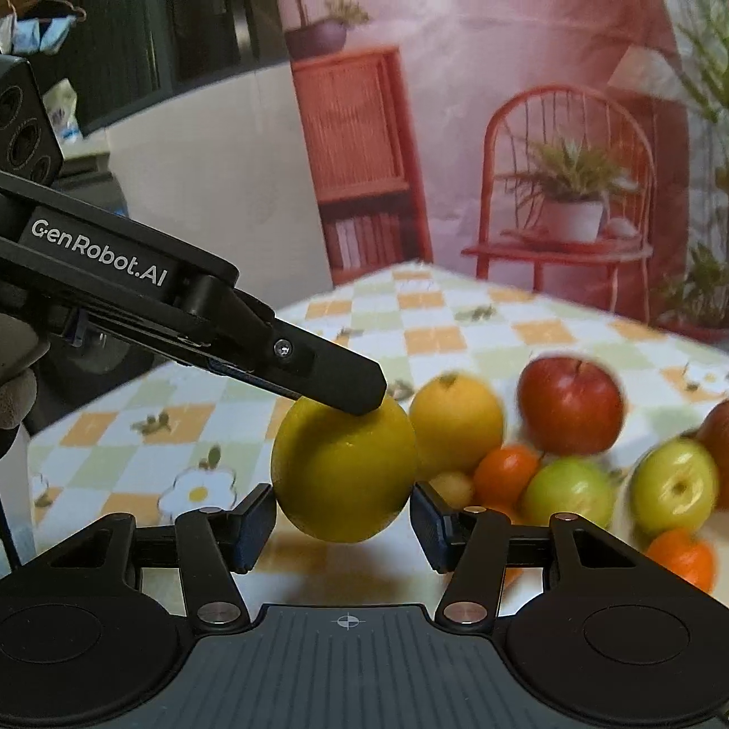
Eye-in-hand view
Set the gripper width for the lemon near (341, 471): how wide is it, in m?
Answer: 0.048
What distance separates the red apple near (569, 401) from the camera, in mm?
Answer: 199
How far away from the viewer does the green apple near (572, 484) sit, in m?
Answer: 0.158
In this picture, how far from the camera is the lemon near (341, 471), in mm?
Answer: 125
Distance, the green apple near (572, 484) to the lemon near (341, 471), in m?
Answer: 0.106
